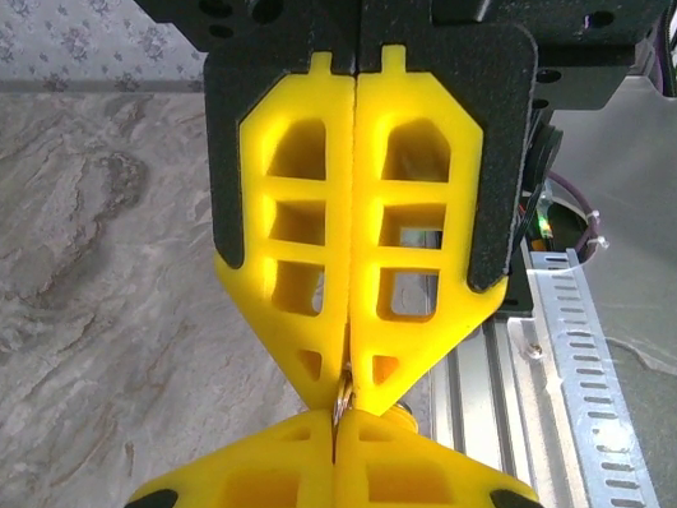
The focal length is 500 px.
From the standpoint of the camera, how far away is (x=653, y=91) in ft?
2.015

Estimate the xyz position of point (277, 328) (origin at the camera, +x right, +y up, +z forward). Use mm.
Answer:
(-11, -13, 90)

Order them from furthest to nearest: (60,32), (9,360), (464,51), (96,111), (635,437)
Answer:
1. (60,32)
2. (96,111)
3. (9,360)
4. (635,437)
5. (464,51)

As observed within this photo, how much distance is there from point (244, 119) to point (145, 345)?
0.339 metres

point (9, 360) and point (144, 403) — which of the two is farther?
point (9, 360)

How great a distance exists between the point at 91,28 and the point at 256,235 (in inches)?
29.48

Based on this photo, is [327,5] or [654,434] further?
[654,434]

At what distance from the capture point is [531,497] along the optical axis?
0.063 meters

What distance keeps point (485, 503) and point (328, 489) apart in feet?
0.064

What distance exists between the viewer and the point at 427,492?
7.1cm

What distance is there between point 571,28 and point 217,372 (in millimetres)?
325

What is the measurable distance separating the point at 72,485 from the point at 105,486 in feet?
0.072

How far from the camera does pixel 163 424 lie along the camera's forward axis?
1.106 feet

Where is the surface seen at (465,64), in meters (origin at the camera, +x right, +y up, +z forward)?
(0.019, 0.028, 0.073)

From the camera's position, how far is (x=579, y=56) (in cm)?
10.8

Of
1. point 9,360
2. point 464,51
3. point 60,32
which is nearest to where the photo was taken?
point 464,51

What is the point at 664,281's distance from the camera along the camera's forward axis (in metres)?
0.411

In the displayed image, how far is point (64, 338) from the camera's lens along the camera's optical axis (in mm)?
386

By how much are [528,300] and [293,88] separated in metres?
0.356

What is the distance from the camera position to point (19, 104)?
64.6 cm

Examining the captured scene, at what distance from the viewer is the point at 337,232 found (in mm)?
83

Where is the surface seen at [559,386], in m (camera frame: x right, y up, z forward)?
(0.153, -0.092, 0.351)

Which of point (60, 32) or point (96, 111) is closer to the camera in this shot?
point (96, 111)
